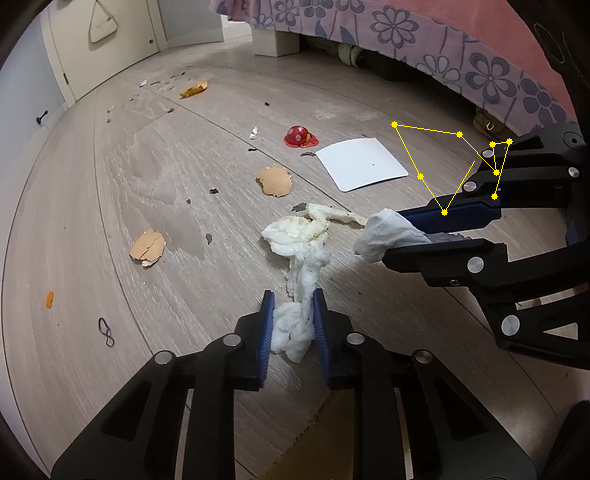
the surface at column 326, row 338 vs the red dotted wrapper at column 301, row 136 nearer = surface at column 326, row 338
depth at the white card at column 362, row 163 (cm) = 18.8
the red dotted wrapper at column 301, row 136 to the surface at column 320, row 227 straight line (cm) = 10.7
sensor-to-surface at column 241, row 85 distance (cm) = 30.8
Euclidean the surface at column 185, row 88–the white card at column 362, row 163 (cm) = 38.8
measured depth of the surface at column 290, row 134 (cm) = 20.2
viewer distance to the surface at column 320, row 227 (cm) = 14.3
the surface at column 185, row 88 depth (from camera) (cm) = 33.8
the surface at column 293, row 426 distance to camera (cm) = 9.2
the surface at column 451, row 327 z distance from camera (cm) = 11.4
